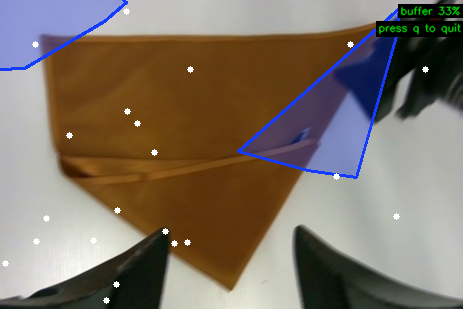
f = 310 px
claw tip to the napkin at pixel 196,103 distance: 27.6 centimetres
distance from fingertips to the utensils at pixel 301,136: 30.9 centimetres
